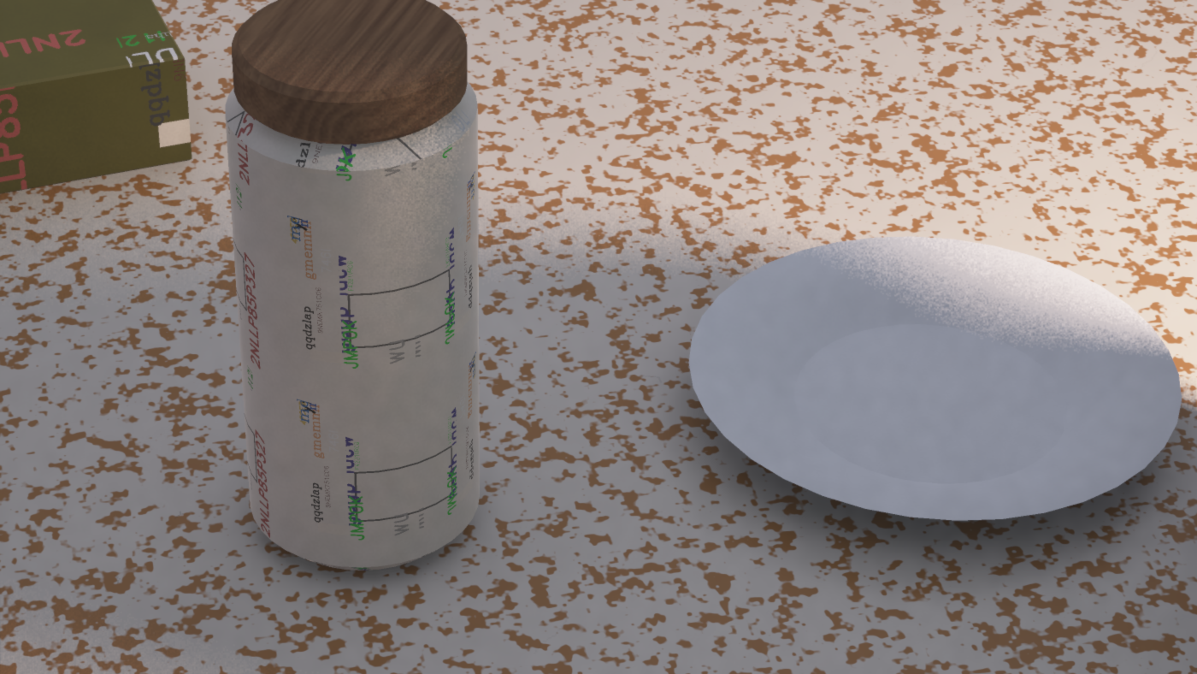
Q: Does point [368, 275] appear closer to the camera than point [479, 83] in this picture? Reply YES or NO.
A: YES
Q: What's the distance between the jar at pixel [356, 276] and the plate at pixel [934, 378]? A rough figure will do. Reply in plain English.
A: roughly 22 cm
Q: Tell me by how much point [856, 254] is farther from the camera than the jar at pixel [356, 276]. A rough figure will do. Reply in plain English.
A: Point [856, 254] is 17 cm farther back.
Q: Seen from the camera, which is farther off, point [416, 292] or point [583, 220]? Reply in plain English.
A: Farther: point [583, 220]
